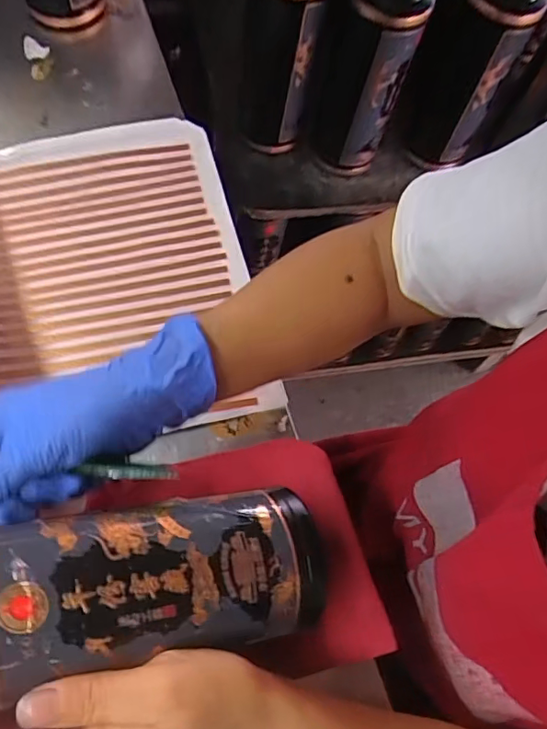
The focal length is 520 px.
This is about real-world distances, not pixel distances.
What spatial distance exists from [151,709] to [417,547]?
25.1cm

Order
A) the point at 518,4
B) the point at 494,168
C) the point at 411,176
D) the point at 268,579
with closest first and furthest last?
the point at 268,579
the point at 494,168
the point at 518,4
the point at 411,176

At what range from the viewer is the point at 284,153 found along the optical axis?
678 mm

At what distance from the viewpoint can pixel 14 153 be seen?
1.619 ft

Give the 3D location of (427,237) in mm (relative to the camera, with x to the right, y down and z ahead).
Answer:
(85, -66, 324)

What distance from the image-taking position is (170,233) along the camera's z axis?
0.473 meters

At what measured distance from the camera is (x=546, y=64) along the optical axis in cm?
63.1

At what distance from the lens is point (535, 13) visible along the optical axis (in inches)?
23.24

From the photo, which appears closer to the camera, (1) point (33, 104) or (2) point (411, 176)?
(1) point (33, 104)

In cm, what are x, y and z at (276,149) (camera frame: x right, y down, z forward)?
(-0.2, -23.7, 67.4)

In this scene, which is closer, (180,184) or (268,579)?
(268,579)

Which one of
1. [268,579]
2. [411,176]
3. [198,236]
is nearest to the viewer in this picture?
[268,579]

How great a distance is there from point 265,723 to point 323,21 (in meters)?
0.590

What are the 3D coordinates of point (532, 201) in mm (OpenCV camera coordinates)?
(127, -75, 294)

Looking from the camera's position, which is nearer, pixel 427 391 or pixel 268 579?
pixel 268 579

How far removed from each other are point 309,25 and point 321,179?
0.146 meters

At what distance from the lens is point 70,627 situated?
0.187 m

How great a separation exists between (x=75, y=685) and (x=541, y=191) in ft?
1.034

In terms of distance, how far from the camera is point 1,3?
610 mm

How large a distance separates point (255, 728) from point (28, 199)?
18.07 inches

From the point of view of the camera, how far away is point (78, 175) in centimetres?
49.7

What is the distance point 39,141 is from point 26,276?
0.448ft

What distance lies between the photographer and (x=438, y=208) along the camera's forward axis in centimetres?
32.3
